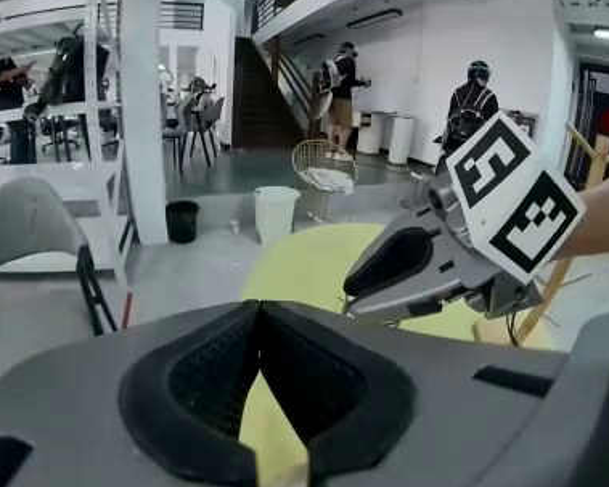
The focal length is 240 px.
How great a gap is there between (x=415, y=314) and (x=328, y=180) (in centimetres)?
166.1

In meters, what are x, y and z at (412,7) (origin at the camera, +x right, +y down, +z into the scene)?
(1.903, -3.451, 2.579)

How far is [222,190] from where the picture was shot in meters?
1.964

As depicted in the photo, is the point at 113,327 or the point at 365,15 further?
the point at 365,15

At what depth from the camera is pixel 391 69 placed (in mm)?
3370

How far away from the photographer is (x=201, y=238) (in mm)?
1819

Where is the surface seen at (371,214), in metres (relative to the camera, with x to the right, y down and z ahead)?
(0.706, -0.284, 2.546)

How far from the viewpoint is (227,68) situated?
2.612 metres

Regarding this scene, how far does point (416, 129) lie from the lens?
11.209 ft

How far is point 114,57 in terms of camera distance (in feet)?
2.812

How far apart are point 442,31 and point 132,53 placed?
3873 millimetres

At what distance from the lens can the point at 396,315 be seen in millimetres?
206

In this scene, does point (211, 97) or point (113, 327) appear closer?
point (113, 327)

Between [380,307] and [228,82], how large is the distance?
352.0 cm

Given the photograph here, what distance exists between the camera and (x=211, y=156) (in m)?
2.826

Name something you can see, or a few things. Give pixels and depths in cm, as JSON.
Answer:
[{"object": "stairs", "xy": [254, 106], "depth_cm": 387.4}]

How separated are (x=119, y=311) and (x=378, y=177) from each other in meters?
2.788
